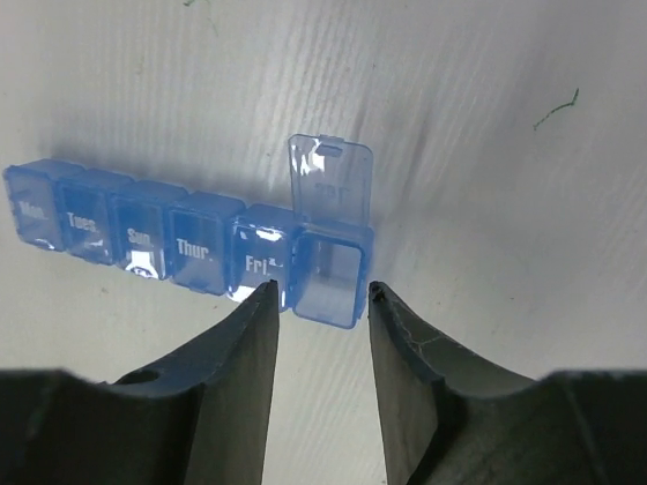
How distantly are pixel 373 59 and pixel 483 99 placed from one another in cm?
4.0

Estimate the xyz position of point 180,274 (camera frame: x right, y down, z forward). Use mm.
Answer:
(-61, 14, 194)

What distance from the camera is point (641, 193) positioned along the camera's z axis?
145 mm

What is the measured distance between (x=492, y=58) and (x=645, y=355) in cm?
12.3

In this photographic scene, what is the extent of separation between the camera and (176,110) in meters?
0.188

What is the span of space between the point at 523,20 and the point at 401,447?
128 millimetres

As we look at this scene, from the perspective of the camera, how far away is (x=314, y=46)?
160 mm

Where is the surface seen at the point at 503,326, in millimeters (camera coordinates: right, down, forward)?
(72, 34, 180)

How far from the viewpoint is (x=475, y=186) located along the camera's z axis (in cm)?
16.1

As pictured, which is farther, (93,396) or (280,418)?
(280,418)

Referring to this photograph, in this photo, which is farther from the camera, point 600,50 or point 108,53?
point 108,53

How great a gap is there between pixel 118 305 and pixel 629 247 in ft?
0.787

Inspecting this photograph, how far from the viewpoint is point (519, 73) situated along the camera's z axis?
14.3 cm

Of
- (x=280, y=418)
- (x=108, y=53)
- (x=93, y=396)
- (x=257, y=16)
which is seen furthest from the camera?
(x=280, y=418)

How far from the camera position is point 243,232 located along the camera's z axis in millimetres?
174

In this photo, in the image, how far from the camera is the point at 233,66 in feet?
0.565

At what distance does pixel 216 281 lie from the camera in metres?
0.189

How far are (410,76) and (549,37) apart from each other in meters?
0.044

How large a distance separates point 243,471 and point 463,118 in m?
0.127

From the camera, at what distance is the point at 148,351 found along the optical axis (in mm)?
256

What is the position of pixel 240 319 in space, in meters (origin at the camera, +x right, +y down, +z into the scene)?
(-0.020, 0.018, 0.108)

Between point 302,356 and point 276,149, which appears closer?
point 276,149

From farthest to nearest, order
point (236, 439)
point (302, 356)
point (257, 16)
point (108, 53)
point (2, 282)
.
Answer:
point (2, 282) → point (302, 356) → point (108, 53) → point (257, 16) → point (236, 439)
